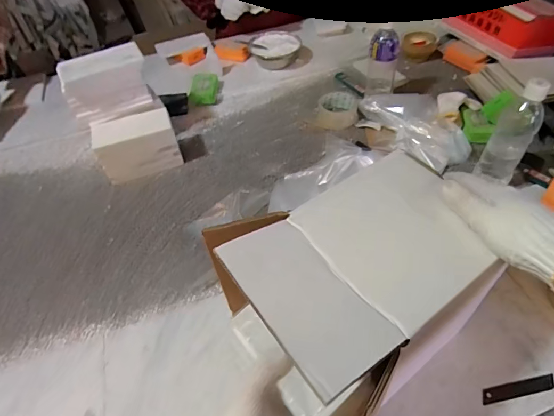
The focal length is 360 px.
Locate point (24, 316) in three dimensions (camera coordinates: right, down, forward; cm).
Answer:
(-40.5, 17.3, 59.9)

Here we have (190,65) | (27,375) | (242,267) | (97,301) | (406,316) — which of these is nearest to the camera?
(406,316)

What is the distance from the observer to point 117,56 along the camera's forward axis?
74.3cm

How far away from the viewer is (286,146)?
810 millimetres

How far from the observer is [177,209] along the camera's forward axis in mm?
714

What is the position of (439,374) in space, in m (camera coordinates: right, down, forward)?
(0.216, 0.220, 0.461)

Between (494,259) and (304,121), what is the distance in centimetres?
62.5

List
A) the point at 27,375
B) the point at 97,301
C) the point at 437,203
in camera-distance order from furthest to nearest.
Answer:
the point at 97,301
the point at 27,375
the point at 437,203

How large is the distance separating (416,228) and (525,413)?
307 mm

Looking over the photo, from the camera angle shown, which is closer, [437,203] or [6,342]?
[437,203]

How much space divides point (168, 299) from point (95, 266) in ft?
0.54

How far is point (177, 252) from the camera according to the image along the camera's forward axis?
2.118 feet

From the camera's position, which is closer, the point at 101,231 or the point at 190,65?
the point at 101,231

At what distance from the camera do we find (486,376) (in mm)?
453

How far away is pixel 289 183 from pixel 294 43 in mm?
566

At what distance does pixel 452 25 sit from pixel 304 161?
692 millimetres

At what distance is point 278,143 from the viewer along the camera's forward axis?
82.0 centimetres

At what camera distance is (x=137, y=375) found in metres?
0.51

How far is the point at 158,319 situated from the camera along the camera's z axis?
0.56 metres

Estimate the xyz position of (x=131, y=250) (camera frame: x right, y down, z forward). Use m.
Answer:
(-0.263, 0.077, 0.666)

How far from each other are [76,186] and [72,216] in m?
0.10

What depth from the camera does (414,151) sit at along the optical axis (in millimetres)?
740

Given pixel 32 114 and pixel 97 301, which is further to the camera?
pixel 32 114
